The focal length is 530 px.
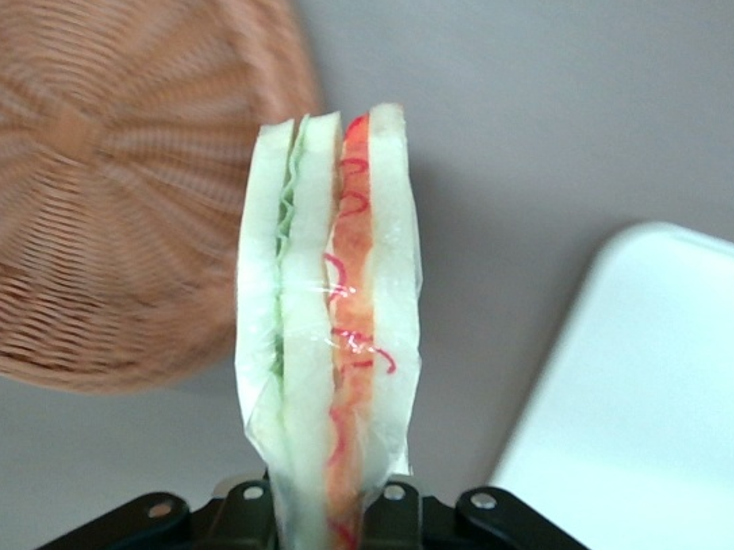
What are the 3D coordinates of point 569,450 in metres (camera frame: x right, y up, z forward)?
(0.140, -0.121, 0.357)

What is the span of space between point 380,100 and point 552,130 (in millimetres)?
97

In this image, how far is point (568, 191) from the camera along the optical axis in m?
0.303

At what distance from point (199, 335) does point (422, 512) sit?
21.4 cm

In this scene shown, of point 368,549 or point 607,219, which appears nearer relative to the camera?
point 368,549

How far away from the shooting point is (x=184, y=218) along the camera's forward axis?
0.313 m

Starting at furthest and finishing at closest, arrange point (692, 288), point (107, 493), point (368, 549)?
1. point (107, 493)
2. point (692, 288)
3. point (368, 549)

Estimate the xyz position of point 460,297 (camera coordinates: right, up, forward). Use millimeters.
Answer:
(59, -15, 330)

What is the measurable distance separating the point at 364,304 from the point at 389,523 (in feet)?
0.164

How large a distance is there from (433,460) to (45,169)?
0.314 metres

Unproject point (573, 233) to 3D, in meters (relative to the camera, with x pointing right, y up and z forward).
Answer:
(0.123, 0.025, 0.310)

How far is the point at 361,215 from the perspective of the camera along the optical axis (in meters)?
0.142

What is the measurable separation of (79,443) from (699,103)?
1.539ft

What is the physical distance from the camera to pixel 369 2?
27.8 centimetres

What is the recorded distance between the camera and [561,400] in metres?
0.345

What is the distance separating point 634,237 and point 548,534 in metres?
0.249

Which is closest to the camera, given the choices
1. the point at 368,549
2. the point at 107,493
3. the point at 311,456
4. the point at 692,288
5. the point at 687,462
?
the point at 368,549

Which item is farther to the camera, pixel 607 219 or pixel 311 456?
pixel 607 219

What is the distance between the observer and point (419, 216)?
31.5 centimetres

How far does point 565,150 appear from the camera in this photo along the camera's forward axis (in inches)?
11.64

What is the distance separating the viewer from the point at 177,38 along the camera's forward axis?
279 millimetres

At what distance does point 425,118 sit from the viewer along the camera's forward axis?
0.970ft

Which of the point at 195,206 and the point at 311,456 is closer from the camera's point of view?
the point at 311,456
